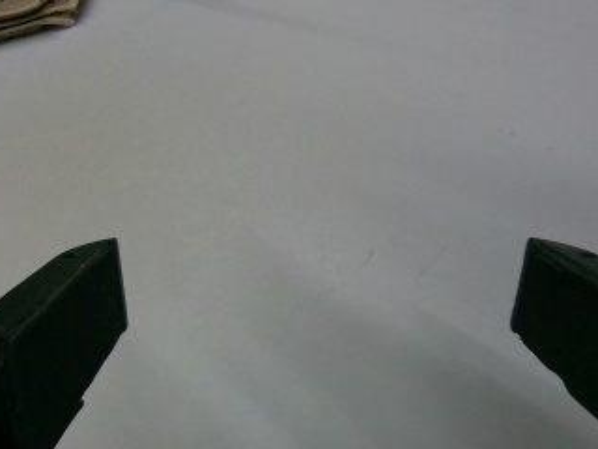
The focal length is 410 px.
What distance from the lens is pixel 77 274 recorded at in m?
0.070

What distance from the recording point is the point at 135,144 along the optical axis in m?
0.209

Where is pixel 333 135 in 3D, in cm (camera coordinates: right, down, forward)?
(1.6, -4.0, 18.6)

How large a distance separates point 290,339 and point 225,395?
0.088ft

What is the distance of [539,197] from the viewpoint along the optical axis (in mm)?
148

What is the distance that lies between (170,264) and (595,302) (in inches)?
5.30

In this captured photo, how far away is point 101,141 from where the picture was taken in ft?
0.711

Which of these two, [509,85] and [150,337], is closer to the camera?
[150,337]

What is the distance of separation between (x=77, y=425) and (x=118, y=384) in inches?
0.67

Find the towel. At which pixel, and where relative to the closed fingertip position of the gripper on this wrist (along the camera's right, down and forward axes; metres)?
(6, 21), offset (-0.241, -0.171, 0.203)

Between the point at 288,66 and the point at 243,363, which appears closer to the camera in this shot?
the point at 243,363

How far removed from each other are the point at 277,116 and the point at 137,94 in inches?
3.79

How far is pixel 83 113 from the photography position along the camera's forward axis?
0.237m

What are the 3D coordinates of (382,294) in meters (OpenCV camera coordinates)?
(0.028, 0.023, 0.137)

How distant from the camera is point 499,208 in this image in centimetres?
14.9

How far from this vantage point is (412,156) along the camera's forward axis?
170 millimetres

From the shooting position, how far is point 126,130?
21.9cm

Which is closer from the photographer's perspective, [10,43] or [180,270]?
[180,270]
